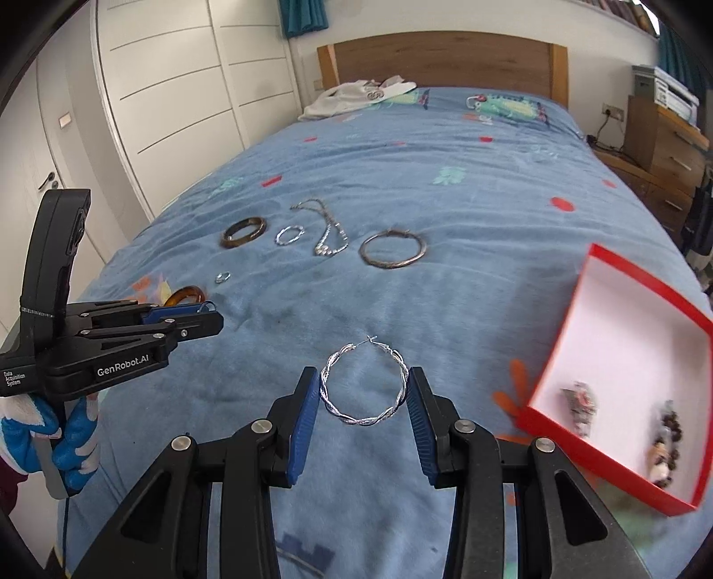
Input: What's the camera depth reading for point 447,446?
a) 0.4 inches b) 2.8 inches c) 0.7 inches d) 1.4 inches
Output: b)
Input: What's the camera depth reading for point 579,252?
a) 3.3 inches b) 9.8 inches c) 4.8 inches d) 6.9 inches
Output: b)
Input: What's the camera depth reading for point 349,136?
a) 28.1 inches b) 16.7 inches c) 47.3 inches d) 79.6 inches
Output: a)
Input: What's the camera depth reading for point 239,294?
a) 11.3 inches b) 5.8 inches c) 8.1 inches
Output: a)
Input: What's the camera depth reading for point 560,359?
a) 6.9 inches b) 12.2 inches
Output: a)
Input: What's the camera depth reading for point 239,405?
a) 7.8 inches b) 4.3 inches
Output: a)
